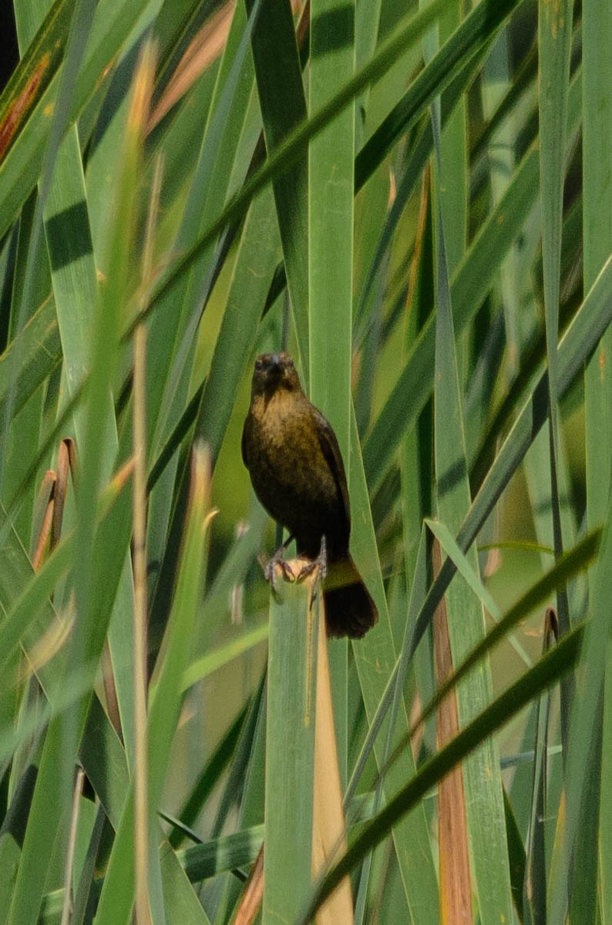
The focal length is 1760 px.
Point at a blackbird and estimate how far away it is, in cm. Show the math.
Location: (304, 486)
Edges: (262, 356), (358, 637)
Apparent size = √((358 − 262)² + (637 − 356)²) = 297 px
Real size ≈ 16.0 cm
Distance from the camera = focal length × real size / apparent size = 1760 × 16.0 / 297 = 94.8 cm
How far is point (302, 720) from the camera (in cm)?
55.8
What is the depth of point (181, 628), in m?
0.500
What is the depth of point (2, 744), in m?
0.598
